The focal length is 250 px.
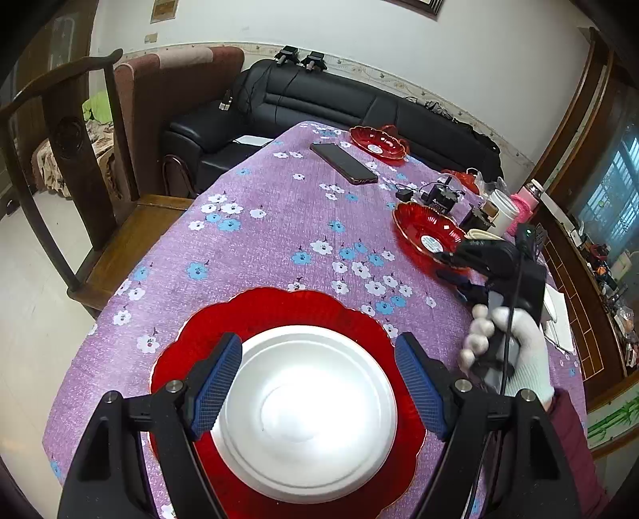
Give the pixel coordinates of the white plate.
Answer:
(308,415)

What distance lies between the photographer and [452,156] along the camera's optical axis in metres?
1.264

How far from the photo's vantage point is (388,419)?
0.438 feet

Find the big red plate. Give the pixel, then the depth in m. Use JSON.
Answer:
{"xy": [288, 308], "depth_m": 0.191}

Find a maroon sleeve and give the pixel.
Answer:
(575, 439)

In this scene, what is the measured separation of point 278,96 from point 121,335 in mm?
1505

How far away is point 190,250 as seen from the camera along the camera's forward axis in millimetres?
241

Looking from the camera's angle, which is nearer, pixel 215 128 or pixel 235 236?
pixel 235 236

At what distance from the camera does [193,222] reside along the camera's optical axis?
26.9 cm

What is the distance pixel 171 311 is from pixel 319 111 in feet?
4.629

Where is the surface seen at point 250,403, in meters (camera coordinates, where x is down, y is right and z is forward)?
(0.086, -0.043, 0.135)

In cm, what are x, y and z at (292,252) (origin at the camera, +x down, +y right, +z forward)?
(-1.9, -3.1, 28.8)

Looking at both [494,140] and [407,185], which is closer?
[407,185]

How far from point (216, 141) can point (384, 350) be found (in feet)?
4.076

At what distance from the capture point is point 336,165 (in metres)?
0.460

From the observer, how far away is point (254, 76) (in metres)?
1.123

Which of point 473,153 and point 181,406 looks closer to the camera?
point 181,406

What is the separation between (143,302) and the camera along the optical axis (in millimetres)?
187

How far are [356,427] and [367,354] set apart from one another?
5.2cm

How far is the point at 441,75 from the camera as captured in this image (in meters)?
1.080
